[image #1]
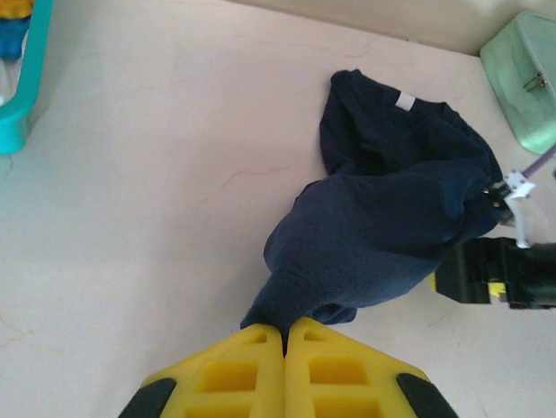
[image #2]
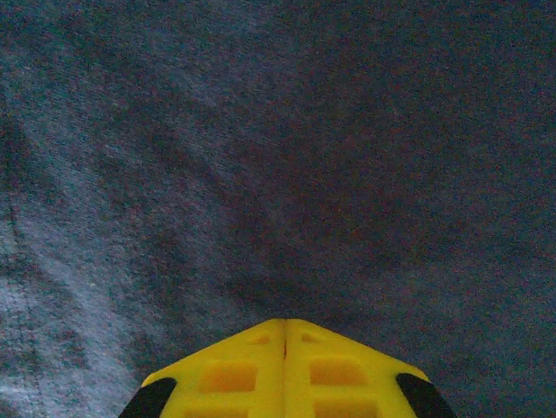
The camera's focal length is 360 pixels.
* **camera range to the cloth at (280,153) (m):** 0.088
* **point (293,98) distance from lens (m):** 0.084
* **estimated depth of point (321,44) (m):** 0.080
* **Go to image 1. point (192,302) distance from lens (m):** 0.344
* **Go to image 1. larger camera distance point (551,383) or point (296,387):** point (551,383)
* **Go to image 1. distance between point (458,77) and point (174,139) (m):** 0.531
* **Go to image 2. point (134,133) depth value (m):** 0.090
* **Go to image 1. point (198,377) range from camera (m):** 0.064
